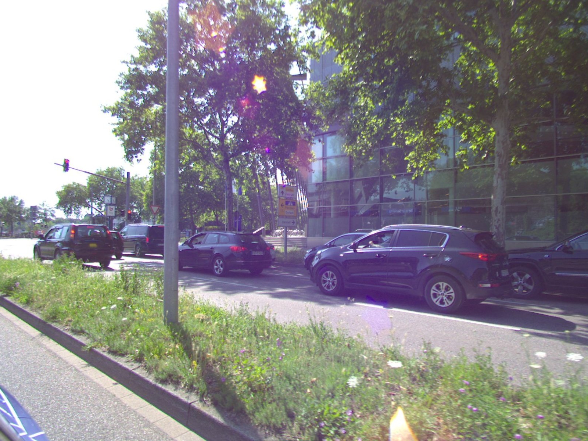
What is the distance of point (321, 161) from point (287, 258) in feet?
47.2

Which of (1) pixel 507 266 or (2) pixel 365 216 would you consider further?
(2) pixel 365 216

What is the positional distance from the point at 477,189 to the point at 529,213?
7711 millimetres

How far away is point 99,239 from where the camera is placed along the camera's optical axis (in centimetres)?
1368

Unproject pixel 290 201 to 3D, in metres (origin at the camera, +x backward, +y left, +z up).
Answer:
(-20.35, 0.16, 1.05)

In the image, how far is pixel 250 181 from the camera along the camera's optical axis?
28.0 m

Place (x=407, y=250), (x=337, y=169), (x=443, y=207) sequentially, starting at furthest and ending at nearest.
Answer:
(x=443, y=207) > (x=337, y=169) > (x=407, y=250)

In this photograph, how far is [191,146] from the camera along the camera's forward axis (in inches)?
948

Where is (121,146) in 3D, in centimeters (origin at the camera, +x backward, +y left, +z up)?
(-2078, 970, 408)

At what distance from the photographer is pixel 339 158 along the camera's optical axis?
3480 cm

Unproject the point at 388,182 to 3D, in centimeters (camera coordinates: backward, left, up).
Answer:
(-3418, -886, 348)

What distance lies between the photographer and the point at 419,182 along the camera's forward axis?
3267cm

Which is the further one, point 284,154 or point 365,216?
point 365,216

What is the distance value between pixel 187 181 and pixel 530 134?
43213 mm

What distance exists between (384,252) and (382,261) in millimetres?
189

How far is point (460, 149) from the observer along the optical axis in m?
17.0

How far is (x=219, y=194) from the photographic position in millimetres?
57255

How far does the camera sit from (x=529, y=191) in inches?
788

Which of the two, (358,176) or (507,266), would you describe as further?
(358,176)

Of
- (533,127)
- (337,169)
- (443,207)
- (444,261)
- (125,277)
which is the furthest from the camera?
(443,207)

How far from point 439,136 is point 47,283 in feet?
50.8

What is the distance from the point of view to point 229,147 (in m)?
21.7

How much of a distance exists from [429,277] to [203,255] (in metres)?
7.86
